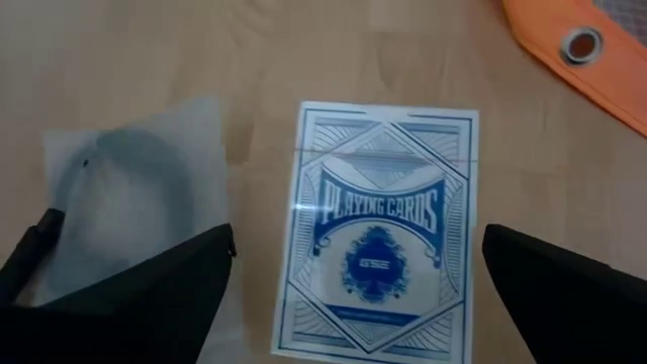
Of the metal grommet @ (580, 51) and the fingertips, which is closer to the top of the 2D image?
The metal grommet @ (580, 51) is closer to the top edge than the fingertips.
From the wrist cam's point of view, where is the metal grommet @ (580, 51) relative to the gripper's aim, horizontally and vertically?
Slide 3.7 in right and 2.4 in up.
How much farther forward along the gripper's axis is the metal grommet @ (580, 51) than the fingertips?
2.0 in.
